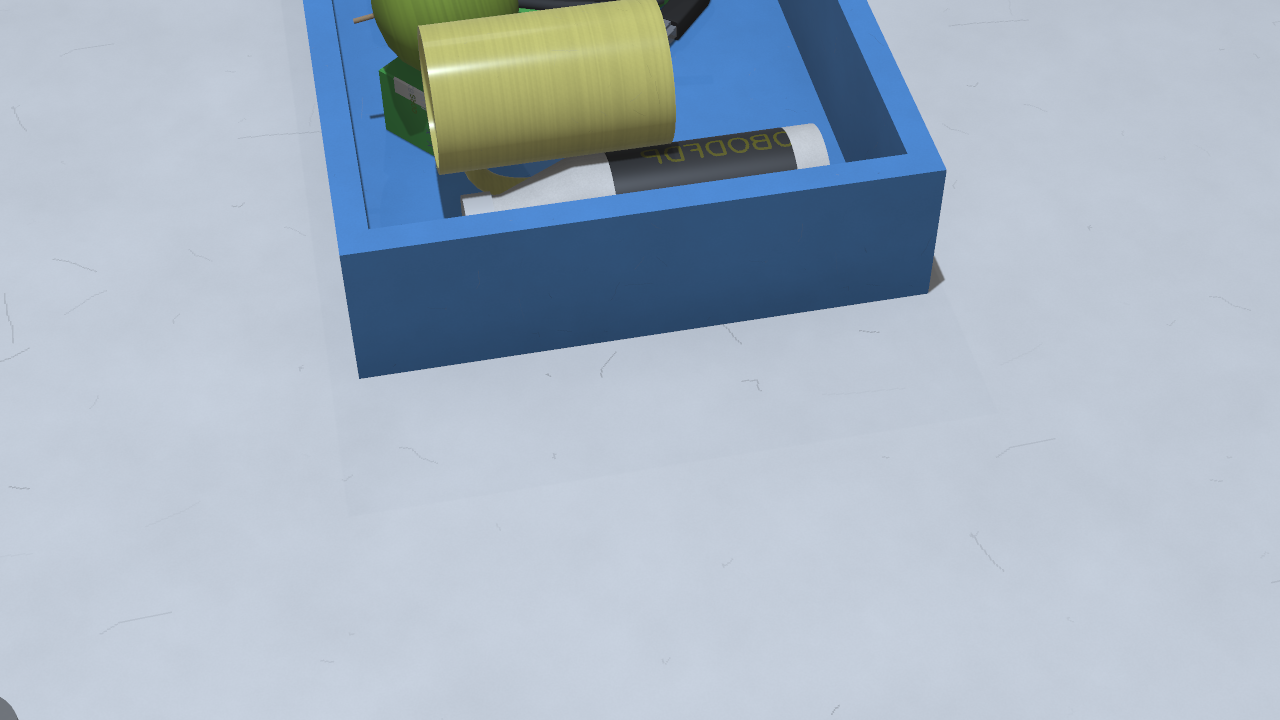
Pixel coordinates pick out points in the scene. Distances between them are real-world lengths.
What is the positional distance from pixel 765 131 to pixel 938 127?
0.402 feet

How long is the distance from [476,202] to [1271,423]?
359 mm

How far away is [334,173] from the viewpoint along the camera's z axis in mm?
829

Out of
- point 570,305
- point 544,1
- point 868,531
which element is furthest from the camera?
point 544,1

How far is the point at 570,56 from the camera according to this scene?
834 millimetres

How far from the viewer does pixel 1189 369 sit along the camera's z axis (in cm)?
85.2

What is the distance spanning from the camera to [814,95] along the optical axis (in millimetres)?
976

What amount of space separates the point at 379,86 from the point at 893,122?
0.279m

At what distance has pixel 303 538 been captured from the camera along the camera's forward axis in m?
0.789

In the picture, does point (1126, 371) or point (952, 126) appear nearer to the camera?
point (1126, 371)

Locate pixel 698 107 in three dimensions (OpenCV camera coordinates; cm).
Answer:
(2.9, -12.6, 97.0)

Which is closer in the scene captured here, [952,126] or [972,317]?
[972,317]

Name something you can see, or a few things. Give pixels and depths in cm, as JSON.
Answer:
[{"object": "mug", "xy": [546, 87], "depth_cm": 83.2}]

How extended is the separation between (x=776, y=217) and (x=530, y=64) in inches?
4.90

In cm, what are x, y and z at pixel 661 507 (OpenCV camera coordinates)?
(0.9, 6.1, 80.0)

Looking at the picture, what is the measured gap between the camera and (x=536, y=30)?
33.02 inches

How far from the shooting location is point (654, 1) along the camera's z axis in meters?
0.854

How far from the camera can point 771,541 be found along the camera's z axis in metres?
0.788
